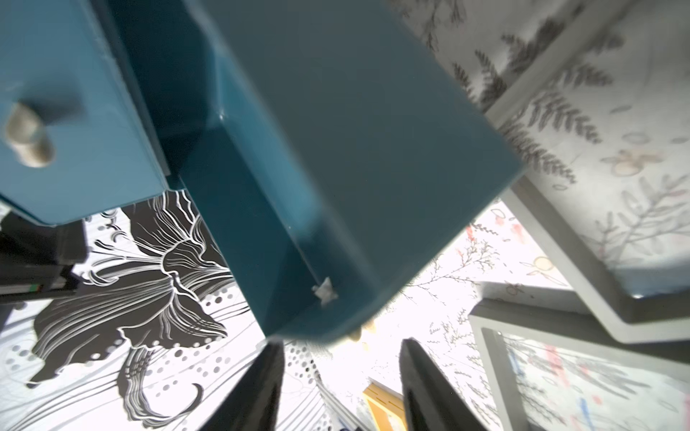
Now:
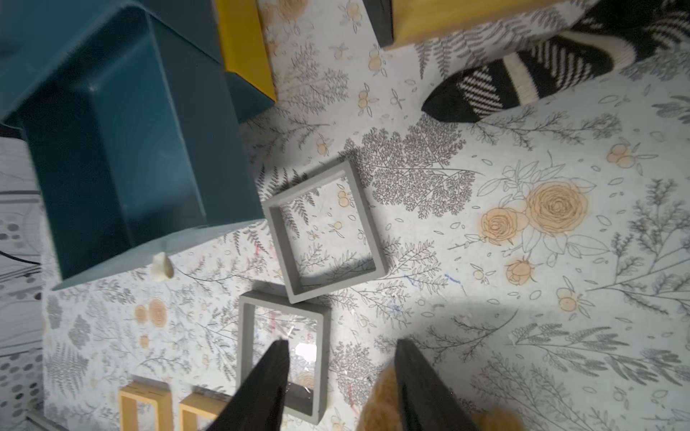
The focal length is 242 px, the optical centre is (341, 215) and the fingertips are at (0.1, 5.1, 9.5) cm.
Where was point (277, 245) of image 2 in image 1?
[521, 213]
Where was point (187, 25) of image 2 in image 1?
out of view
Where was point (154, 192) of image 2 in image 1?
[302, 195]
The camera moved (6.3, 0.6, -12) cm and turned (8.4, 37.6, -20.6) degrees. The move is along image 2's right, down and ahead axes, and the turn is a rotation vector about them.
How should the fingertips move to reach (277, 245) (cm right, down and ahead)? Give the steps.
In image 1: (521, 213)
Lens distortion: small
Corrected for the turn = (521, 213) rotated by (-8.4, -37.6, 20.6) degrees = (327, 273)
Shift in x = 327 - 277 = 50 px
Pixels from centre = 327 - 341 = -14 px
Depth = (focal length * move right - pixels from centre * move ahead) / shift = (242 * 6.3 - (-14) * (-12)) / 50 = (1524.6 - 168) / 50 = 1356.6 / 50 = 27.1 cm
Right of the camera ≈ -7.2 cm
Down from the camera ≈ 3.2 cm
From the fingertips = (right, down, depth) - fingertips = (-7.2, 3.2, 27.1) - (0.1, 5.1, 9.5) = (-7.3, -1.9, 17.6) cm
Between the fingers? no
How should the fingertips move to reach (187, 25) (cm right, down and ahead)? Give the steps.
In image 1: out of view, so can't triangulate
Estimated depth ≈ 17.9 cm
Right of the camera ≈ -11.5 cm
Down from the camera ≈ -13.2 cm
From the fingertips = (right, down, depth) - fingertips = (-11.5, -13.2, 17.9) - (0.1, 5.1, 9.5) = (-11.6, -18.3, 8.4) cm
Between the fingers? no
